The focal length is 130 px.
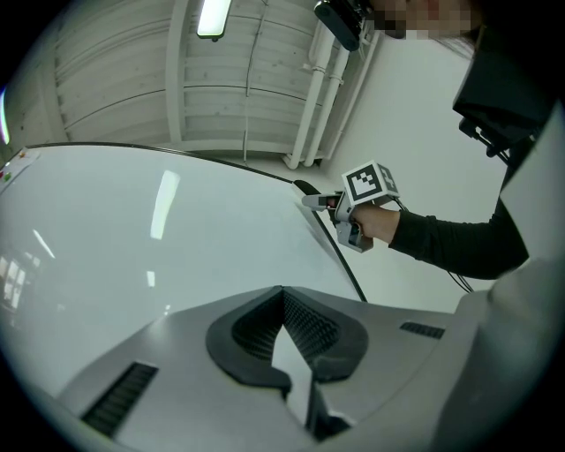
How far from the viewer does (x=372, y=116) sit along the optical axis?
0.90m

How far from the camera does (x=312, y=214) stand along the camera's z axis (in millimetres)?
417

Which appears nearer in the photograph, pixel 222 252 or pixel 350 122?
pixel 222 252

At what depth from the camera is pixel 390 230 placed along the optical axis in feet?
0.66

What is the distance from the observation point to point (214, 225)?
22.9 cm

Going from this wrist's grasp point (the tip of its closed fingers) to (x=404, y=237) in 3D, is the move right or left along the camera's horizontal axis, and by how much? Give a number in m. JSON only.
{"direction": "right", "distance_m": 0.205}

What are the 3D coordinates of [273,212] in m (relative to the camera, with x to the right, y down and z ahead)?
(-0.024, -0.030, 0.335)

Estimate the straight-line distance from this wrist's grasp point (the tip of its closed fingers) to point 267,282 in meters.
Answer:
0.11

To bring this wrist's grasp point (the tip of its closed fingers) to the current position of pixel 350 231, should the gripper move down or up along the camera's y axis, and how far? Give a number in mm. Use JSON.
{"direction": "up", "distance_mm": 39}

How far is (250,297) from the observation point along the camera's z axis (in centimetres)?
8.3

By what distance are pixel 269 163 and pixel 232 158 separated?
1.374ft

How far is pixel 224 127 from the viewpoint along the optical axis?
1168 millimetres

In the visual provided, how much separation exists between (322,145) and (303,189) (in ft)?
5.44

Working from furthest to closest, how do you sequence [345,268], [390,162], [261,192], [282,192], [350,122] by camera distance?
[350,122] > [390,162] > [282,192] > [261,192] > [345,268]

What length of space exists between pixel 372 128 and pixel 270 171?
107.2 centimetres

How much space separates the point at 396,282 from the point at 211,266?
1.10m

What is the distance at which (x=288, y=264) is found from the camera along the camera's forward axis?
0.826 feet

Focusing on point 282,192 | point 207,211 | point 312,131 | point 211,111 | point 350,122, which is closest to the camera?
point 207,211

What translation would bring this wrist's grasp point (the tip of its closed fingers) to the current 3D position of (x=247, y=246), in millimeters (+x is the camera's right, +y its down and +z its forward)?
(-72, -12, 126)

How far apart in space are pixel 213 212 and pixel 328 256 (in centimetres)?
28.2

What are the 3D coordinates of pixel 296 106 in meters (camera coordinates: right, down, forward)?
(0.150, -1.319, 1.199)

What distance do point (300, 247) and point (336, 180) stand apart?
139.5 cm

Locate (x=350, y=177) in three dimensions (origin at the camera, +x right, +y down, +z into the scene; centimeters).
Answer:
(12.3, -8.6, 22.1)

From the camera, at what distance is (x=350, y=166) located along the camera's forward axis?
1235 mm

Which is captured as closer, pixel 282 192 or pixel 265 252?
pixel 265 252

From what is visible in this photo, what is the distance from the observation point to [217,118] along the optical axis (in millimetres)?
1076

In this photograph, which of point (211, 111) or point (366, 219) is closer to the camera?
point (366, 219)
